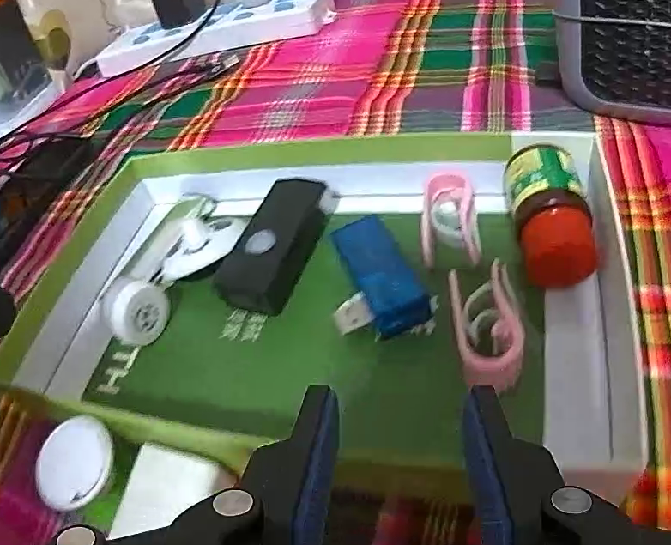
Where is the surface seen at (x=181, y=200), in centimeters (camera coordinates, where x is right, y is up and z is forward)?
(-8.3, 3.8, 27.4)

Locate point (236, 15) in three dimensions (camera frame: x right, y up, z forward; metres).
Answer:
(-0.098, 0.240, 0.450)

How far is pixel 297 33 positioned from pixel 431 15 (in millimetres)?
118

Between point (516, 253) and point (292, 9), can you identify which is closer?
point (516, 253)

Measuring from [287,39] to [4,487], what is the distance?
0.405 m

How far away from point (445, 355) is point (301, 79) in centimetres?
25.9

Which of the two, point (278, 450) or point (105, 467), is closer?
point (278, 450)

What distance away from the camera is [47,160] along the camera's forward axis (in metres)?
0.370

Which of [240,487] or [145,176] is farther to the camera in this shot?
[145,176]

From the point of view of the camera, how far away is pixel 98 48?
57.2 cm

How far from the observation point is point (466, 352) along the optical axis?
0.533 ft

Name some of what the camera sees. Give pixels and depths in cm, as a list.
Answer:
- red-capped jar (550, 204): 18.0 cm
- black remote (275, 243): 21.5 cm
- green box (314, 148): 24.0 cm
- white reel (138, 307): 20.9 cm
- grey heater (661, 7): 19.3 cm
- blue USB stick (383, 277): 19.5 cm

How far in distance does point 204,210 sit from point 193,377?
0.100m

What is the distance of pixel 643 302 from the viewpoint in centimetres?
17.5

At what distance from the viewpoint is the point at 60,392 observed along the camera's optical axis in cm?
21.3

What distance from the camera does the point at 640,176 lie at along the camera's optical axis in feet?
0.725

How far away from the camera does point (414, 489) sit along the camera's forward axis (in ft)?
0.450

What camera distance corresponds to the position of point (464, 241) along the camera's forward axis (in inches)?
7.79
